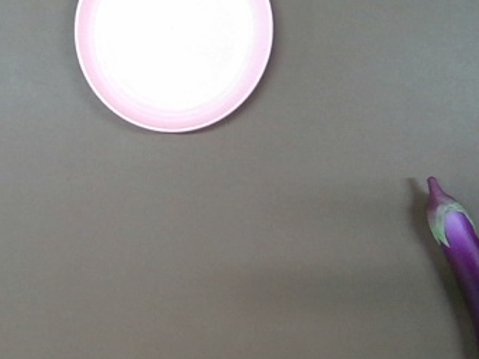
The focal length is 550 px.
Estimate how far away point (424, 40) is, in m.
0.552
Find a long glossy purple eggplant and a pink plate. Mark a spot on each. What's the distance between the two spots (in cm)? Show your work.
Long glossy purple eggplant: at (478, 279), depth ≈ 55.6 cm
Pink plate: at (173, 16), depth ≈ 55.6 cm
Difference across the image ≈ 41.2 cm
Depth difference = 55.6 - 55.6 = 0.0 cm
Distance = √(difference across the image² + depth difference²) = √(41.2² + 0.0²) = 41.2 cm
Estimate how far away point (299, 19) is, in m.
0.555
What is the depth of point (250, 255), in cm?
59.8
